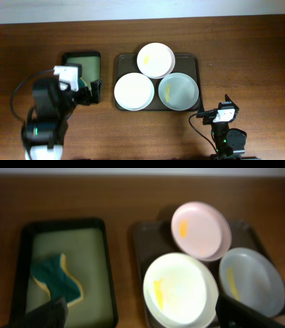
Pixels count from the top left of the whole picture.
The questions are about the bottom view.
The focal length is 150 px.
Can you measure the surface at (73,171) to the small black tray at (109,281) in centimeters? Tell me briefly.
Answer: It's about 40.5 centimetres.
Need depth of the surface at (192,197) from the camera. Answer in centimeters. Tell me briefly.
Answer: The depth is 57.8 centimetres.
Along the viewing direction, how far away is the small black tray at (109,281) in centimeters? Tell me briefly.
Answer: That's 36.2 centimetres.
Tell me the distance from the camera to the surface at (260,202). Answer in centimeters. Tell me briefly.
Answer: 63.3 centimetres or so.
Is the surface at (231,237) nearer to the camera than the surface at (236,209), or the other way round? Tell me briefly.
Answer: That's the surface at (231,237).
the surface at (257,220) vs the surface at (261,252), which is further away
Tell me briefly.
Answer: The surface at (257,220) lies farther out.
What's the range from the camera to the surface at (73,171) in centimeters? Tell me briefly.
Answer: 51.6 centimetres or so.
